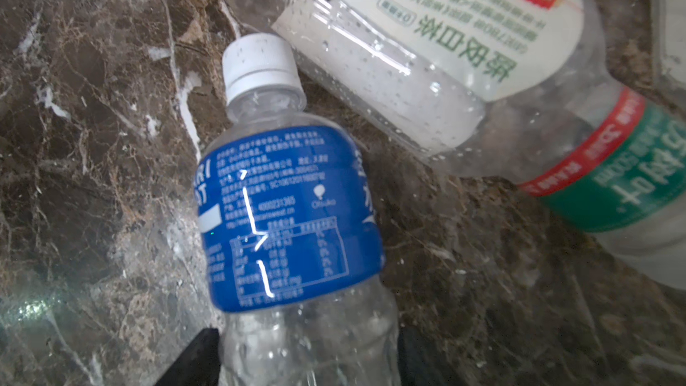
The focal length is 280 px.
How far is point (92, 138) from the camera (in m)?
0.162
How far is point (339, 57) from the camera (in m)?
0.093
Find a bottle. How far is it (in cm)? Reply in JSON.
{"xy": [289, 230], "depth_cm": 7.4}
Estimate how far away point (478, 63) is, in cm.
7.9
